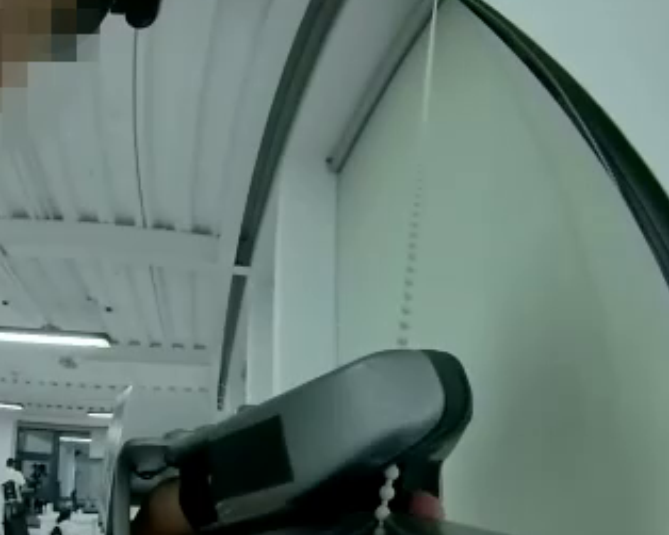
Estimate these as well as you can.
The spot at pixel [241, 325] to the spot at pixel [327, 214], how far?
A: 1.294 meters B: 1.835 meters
B
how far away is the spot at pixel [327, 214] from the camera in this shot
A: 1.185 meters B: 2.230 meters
A
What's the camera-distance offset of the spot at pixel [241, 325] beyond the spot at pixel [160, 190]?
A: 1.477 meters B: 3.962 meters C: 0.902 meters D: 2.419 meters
C
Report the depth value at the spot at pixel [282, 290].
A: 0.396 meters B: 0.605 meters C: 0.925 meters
C
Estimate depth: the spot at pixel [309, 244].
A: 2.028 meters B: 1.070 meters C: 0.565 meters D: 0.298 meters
B
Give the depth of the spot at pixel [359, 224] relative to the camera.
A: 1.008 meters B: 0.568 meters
A
